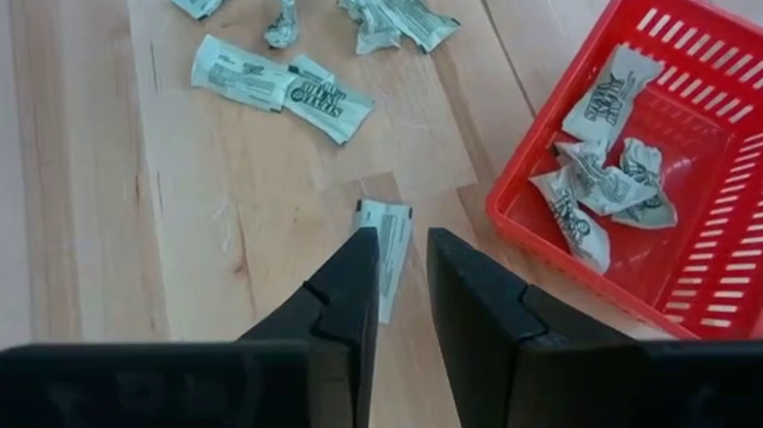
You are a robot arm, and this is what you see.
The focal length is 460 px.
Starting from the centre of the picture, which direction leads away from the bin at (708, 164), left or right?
left

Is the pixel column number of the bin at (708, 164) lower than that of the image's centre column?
no

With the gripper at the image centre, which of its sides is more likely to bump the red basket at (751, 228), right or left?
right

